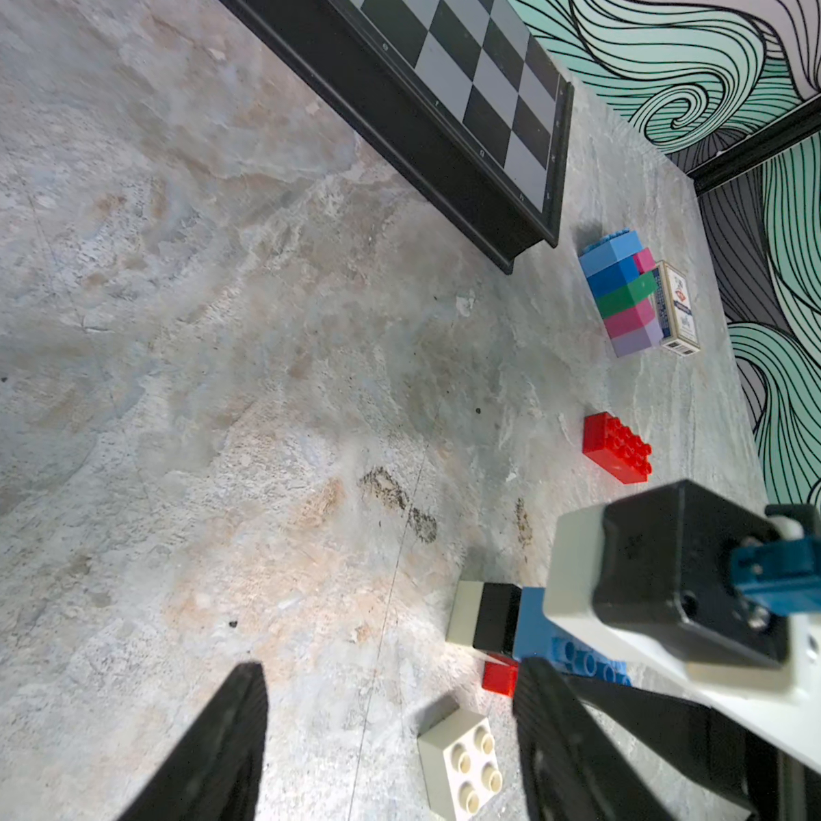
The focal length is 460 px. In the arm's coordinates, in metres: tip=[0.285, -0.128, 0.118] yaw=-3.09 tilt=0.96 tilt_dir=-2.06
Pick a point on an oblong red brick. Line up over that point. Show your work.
Oblong red brick: at (617, 449)
Where the gripper would land: (223, 630)
Offset right in the image ≈ 0.288 m
Offset up in the image ≈ 0.105 m
Image right, in the arm's axes = (cos(yaw), sin(yaw)) = (cos(-3.09), sin(-3.09)) = (-0.999, -0.052)
Image up, in the arm's axes = (-sin(yaw), cos(yaw)) = (0.052, -0.999)
Move = offset right × image right + offset up × image up = 0.288 × (-0.999, -0.052) + 0.105 × (0.052, -0.999) = (-0.282, -0.120) m
New position = tip + move = (0.285, -0.128) + (-0.282, -0.120) = (0.003, -0.248) m
Length of the move = √((-0.282)² + (-0.120)²) = 0.306 m
Lined up before moving (within 0.02 m)? 0.306 ≥ 0.02, so no
